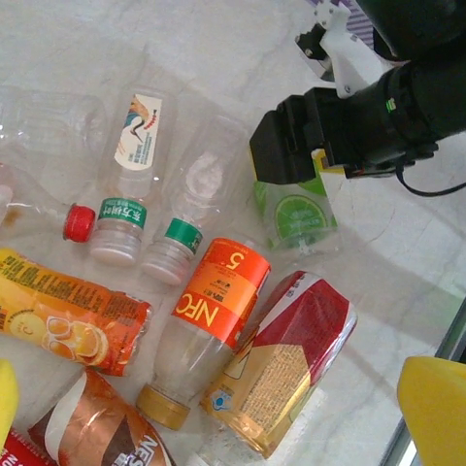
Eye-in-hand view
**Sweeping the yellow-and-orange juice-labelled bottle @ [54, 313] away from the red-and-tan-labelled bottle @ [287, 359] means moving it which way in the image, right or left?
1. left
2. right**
1. left

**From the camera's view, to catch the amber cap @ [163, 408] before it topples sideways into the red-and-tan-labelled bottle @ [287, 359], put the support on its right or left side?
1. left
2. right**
2. right

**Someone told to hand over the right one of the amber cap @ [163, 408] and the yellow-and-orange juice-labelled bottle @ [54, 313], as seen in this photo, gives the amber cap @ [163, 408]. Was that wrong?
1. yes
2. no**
2. no

